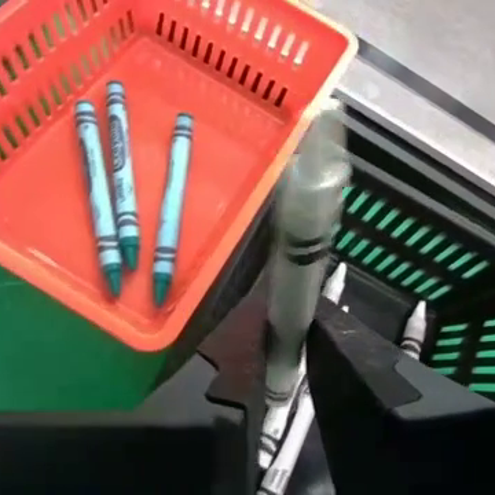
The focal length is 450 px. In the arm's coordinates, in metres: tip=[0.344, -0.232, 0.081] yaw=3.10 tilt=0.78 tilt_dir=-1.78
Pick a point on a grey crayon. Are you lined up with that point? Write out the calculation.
Grey crayon: pixel (299, 255)
Spot straight below the gripper: (295, 320)
Offset right in the image ≈ -0.008 m
Offset up in the image ≈ 0.003 m
Image right, in the arm's axes = (cos(yaw), sin(yaw)) = (cos(3.10), sin(3.10)) = (-0.999, 0.042)
Image up, in the arm's axes = (-sin(yaw), cos(yaw)) = (-0.042, -0.999)
Move = offset right × image right + offset up × image up = -0.008 × (-0.999, 0.042) + 0.003 × (-0.042, -0.999) = (0.008, -0.003) m
Goal = tip + move = (0.344, -0.232) + (0.008, -0.003) = (0.352, -0.235) m
Distance to move = √(0.008² + (-0.003)²) = 0.009 m
Lined up (within 0.02 m)? 0.009 < 0.02, so yes
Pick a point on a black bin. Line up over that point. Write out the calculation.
Black bin: pixel (440, 297)
Spot straight below the gripper: (295, 320)
Offset right in the image ≈ 0.087 m
Offset up in the image ≈ 0.032 m
Image right, in the arm's axes = (cos(yaw), sin(yaw)) = (cos(3.10), sin(3.10)) = (-0.999, 0.042)
Image up, in the arm's axes = (-sin(yaw), cos(yaw)) = (-0.042, -0.999)
Move = offset right × image right + offset up × image up = 0.087 × (-0.999, 0.042) + 0.032 × (-0.042, -0.999) = (-0.088, -0.028) m
Goal = tip + move = (0.344, -0.232) + (-0.088, -0.028) = (0.256, -0.260) m
Distance to move = √((-0.088)² + (-0.028)²) = 0.092 m
Already lined up (within 0.02 m)? 0.092 ≥ 0.02, so no
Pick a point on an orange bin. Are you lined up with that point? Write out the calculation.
Orange bin: pixel (35, 138)
Spot straight below the gripper: (295, 320)
Offset right in the image ≈ -0.096 m
Offset up in the image ≈ 0.093 m
Image right, in the arm's axes = (cos(yaw), sin(yaw)) = (cos(3.10), sin(3.10)) = (-0.999, 0.042)
Image up, in the arm's axes = (-sin(yaw), cos(yaw)) = (-0.042, -0.999)
Move = offset right × image right + offset up × image up = -0.096 × (-0.999, 0.042) + 0.093 × (-0.042, -0.999) = (0.092, -0.097) m
Goal = tip + move = (0.344, -0.232) + (0.092, -0.097) = (0.436, -0.329) m
Distance to move = √(0.092² + (-0.097)²) = 0.134 m
Lined up (within 0.02 m)? 0.134 ≥ 0.02, so no
